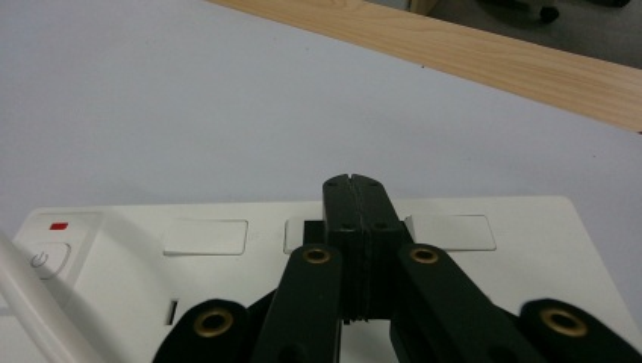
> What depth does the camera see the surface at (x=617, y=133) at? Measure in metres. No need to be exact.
about 0.17 m
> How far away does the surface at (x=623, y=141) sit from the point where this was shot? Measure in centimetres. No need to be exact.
about 17 cm
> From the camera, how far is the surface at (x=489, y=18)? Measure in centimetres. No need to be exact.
about 134 cm
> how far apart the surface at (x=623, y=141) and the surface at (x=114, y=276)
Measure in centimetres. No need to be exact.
about 24 cm
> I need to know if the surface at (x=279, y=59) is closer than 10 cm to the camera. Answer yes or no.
no
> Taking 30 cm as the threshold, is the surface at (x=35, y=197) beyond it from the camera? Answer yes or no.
no
